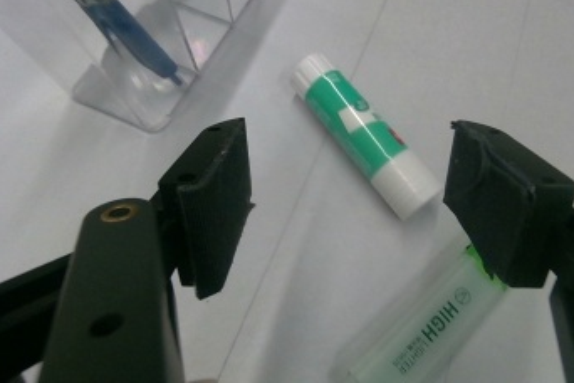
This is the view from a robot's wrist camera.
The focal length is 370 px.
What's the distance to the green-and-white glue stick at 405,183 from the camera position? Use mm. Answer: 168mm
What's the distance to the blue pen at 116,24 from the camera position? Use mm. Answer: 138mm
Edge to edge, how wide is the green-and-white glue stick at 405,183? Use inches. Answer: 1in
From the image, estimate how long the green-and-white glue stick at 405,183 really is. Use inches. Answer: 4in
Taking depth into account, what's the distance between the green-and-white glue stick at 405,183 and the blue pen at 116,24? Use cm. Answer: 14cm
